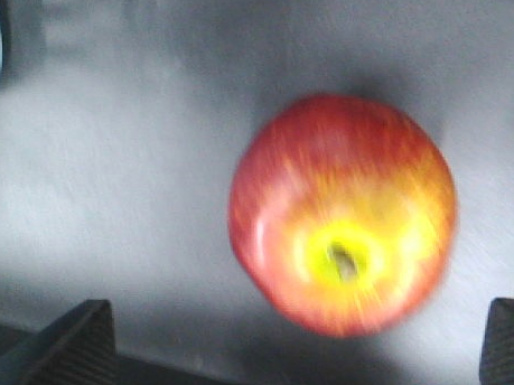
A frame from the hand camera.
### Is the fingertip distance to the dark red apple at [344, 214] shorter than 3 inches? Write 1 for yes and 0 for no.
1

